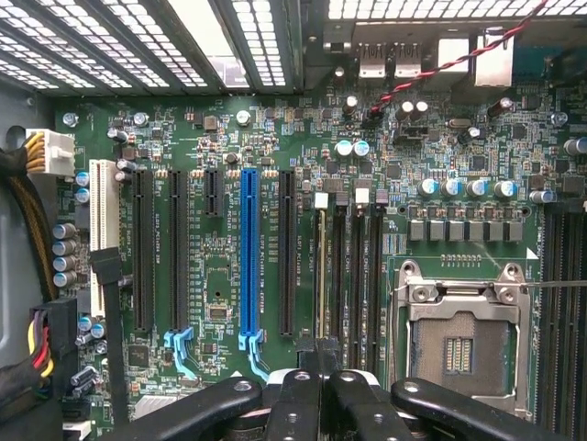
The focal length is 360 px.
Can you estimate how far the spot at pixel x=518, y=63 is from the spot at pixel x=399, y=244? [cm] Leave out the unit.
11.3

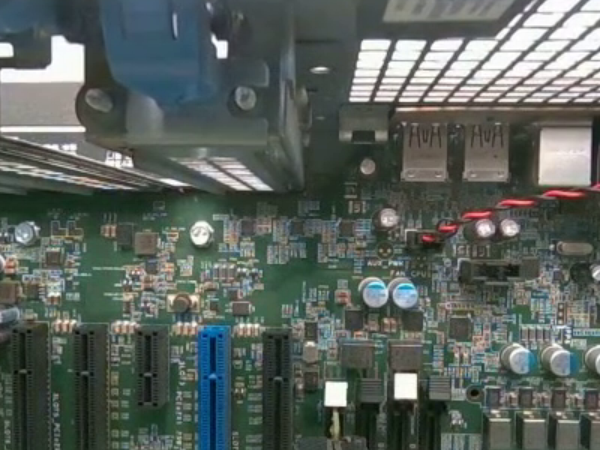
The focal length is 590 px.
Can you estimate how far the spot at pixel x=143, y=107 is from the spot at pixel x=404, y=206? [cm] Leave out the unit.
12.1

